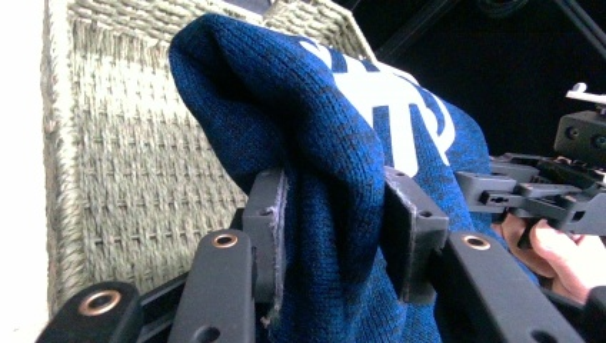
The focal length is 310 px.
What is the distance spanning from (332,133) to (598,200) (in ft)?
0.679

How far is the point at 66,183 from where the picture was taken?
0.310ft

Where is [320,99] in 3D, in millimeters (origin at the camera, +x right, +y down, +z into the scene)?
(5, -19, 83)

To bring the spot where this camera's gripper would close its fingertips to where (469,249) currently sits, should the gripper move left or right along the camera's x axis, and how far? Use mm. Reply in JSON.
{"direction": "right", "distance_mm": 26}

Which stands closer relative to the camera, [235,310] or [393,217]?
[235,310]

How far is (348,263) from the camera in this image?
0.286ft

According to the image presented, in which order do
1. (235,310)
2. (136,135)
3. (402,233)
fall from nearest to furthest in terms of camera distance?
(235,310), (402,233), (136,135)

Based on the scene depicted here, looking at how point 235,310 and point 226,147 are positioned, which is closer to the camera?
point 235,310

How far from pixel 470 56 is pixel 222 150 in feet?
5.377

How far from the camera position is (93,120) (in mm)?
229

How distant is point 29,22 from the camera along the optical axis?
236 mm

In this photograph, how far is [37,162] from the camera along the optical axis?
0.198 metres

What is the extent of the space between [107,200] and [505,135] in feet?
4.978

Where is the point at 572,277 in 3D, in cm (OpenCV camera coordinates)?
(19.7, 7.8, 22.6)

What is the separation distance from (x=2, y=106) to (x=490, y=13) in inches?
66.10

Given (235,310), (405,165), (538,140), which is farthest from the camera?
(538,140)

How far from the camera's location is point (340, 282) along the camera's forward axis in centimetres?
8.7

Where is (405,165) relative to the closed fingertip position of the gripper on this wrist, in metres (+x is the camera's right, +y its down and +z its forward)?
(0.042, -0.011, 0.044)

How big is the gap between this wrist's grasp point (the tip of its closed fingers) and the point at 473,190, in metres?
0.125

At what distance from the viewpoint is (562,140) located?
0.775ft

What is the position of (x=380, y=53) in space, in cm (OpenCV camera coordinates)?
(43.1, -65.6, 171.8)

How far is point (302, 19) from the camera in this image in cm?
32.5

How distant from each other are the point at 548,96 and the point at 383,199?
4.964 feet

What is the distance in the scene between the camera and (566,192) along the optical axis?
0.198m

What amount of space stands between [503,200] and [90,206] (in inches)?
10.51

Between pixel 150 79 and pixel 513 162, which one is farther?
pixel 150 79

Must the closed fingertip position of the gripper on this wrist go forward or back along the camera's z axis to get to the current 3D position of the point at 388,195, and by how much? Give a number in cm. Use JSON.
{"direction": "back", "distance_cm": 2.8}
